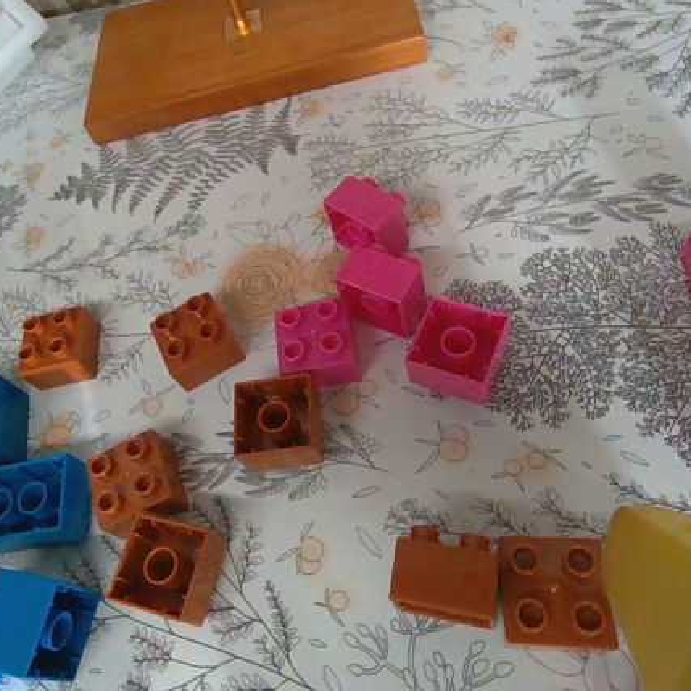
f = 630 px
Which side of centre would the brown-orange lego at pixel x=62, y=340 appear on in a copy of this photo wrongly mirrored left-to-right once, left or right?
Right.

Would the brown-orange lego at pixel x=62, y=340 have to move leftward in the picture to reach its centre?
No.

